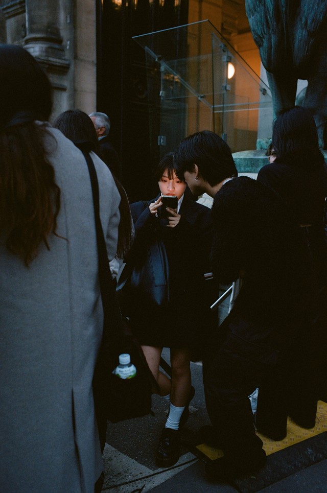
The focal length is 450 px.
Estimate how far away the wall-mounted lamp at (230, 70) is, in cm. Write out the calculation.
Edge pixels: (230, 62), (230, 79)
Real span ≈ 23.5 cm
Span in pixels = 79 - 62 = 17 px
Distance = focal length * real span / span in pixels = 450 * 23.5 / 17 = 622.1 cm
